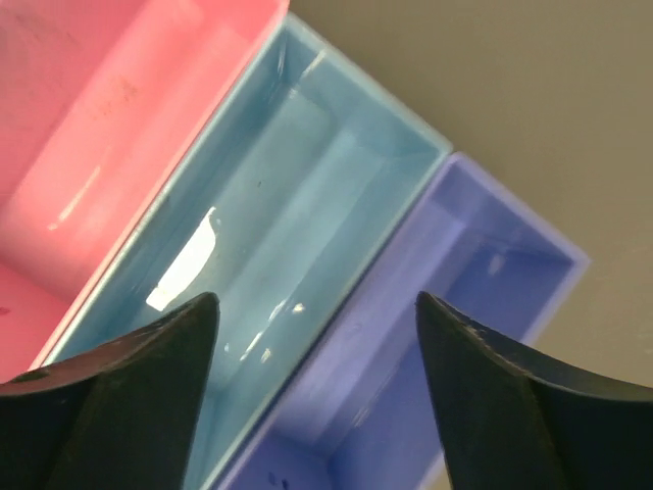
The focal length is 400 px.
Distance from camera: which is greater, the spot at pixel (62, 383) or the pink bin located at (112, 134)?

The pink bin located at (112, 134)

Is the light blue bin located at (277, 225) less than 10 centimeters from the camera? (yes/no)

No

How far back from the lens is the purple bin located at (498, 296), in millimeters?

190 millimeters

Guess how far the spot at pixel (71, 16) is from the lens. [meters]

0.150 meters

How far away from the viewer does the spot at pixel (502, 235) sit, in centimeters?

18.9 centimeters

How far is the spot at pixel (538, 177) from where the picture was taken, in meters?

0.222 meters

